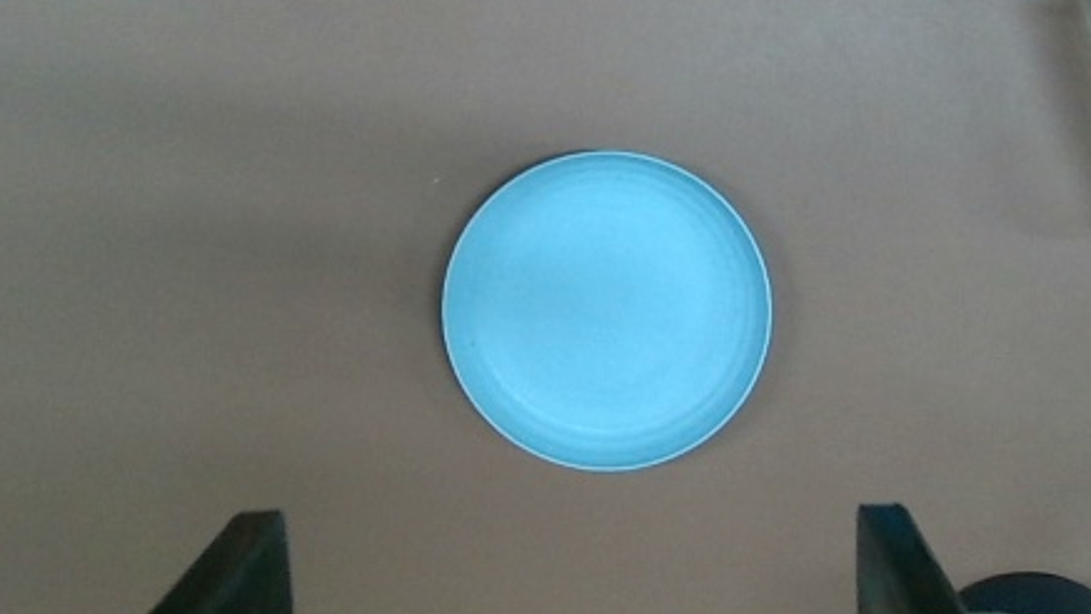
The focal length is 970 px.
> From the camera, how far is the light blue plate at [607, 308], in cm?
About 60.7 cm.
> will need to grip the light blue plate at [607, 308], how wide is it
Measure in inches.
8.1 in wide.
